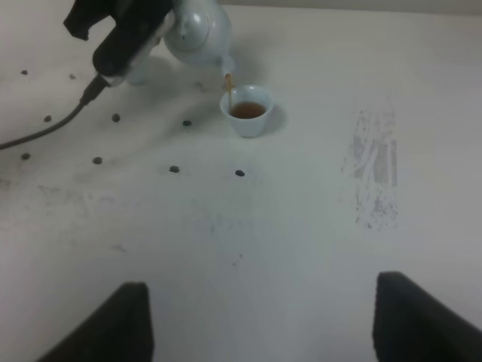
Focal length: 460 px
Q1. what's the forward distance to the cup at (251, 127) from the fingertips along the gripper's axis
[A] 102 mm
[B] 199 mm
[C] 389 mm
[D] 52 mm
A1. [C]

